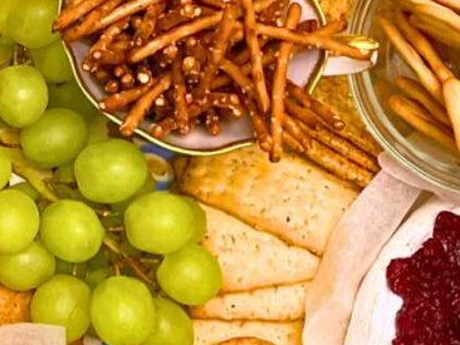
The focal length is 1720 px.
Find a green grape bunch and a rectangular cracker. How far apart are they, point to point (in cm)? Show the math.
Green grape bunch: pixel (50, 178), depth ≈ 66.7 cm
Rectangular cracker: pixel (272, 193), depth ≈ 66.8 cm
Offset across the image ≈ 8.6 cm
Depth offset = 66.8 − 66.7 = 0.1 cm
Straight-line distance = √(offset across the image² + depth offset²) = √(8.6² + 0.1²) = 8.6 cm
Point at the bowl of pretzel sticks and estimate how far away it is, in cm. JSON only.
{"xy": [210, 35], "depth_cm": 62.6}
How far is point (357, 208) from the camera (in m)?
0.666
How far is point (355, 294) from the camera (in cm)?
66.8
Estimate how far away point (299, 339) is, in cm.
67.0
